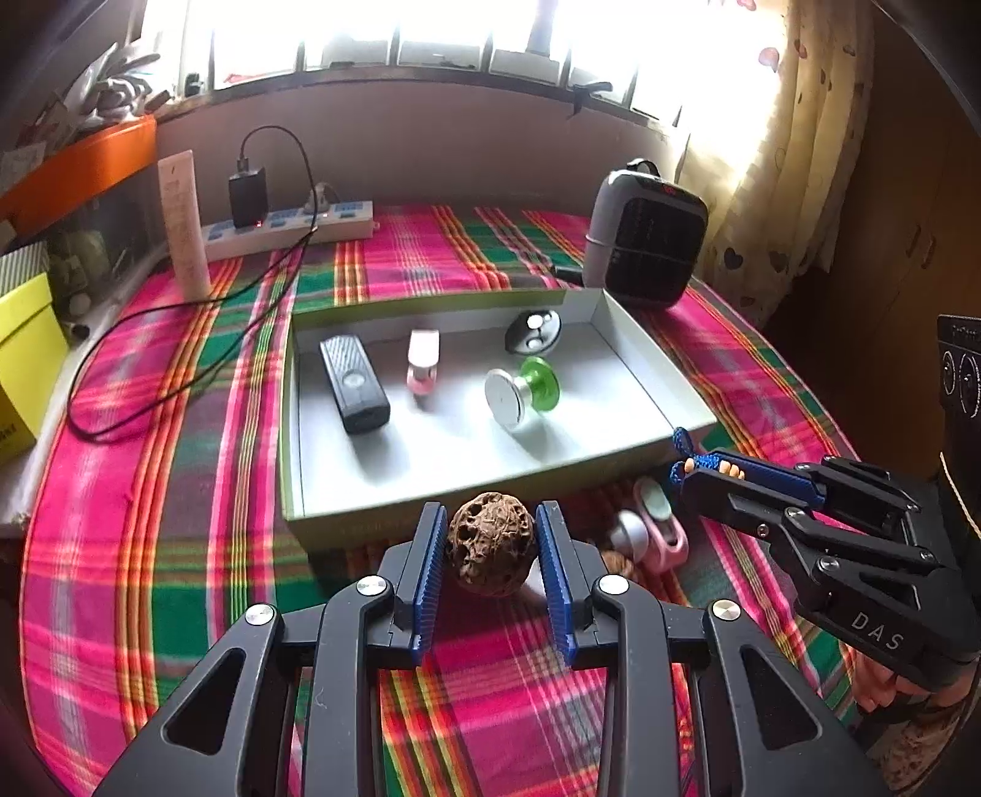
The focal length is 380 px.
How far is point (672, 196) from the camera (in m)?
0.267
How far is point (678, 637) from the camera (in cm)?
6.2
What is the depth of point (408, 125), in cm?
42.3
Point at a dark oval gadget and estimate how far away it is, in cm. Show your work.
Pixel: (533, 333)
Edge pixels: (505, 332), (560, 332)
Size in pixels = 560 - 505 = 55 px
True size ≈ 4.0 cm
Distance = focal length · true size / size in pixels = 380 · 4.0 / 55 = 27.6 cm
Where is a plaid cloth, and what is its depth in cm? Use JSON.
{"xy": [209, 532], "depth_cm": 14.6}
